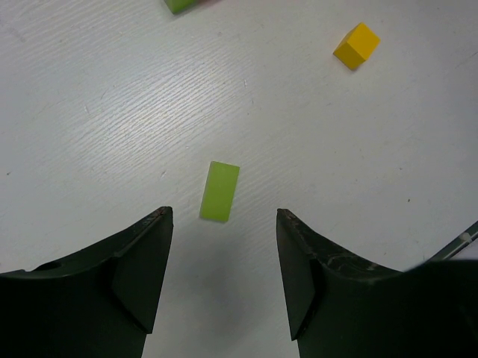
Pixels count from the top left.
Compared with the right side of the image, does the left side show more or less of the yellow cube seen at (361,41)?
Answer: less
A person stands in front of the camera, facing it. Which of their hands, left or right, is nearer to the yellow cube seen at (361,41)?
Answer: left
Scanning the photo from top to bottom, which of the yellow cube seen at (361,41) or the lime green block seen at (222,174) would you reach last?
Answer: the lime green block
